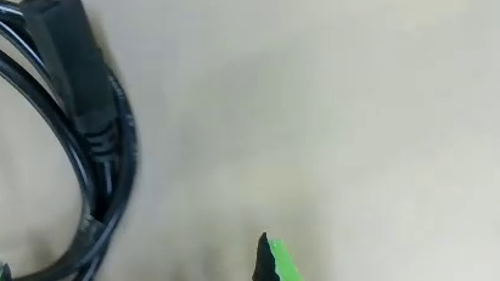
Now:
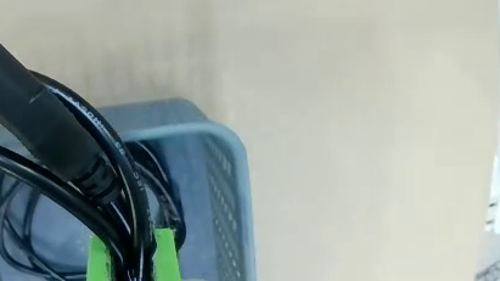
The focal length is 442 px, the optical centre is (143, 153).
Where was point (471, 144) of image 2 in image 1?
out of view
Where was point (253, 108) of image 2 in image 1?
out of view
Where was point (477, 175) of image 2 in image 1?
out of view
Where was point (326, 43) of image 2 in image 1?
[475, 257]
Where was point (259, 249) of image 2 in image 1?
out of view
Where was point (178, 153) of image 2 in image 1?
out of view
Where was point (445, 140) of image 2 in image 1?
out of view
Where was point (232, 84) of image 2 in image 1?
out of view
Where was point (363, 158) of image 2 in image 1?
out of view
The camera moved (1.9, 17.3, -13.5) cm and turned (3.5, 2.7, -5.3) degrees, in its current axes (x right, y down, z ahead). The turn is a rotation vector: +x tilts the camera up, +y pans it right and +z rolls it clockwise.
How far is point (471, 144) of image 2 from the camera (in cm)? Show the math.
Same point in image 1: out of view, so can't triangulate
Depth by eye ≈ 34.9 cm
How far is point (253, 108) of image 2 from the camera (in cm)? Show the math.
Same point in image 1: out of view, so can't triangulate
Depth by eye ≈ 34.5 cm
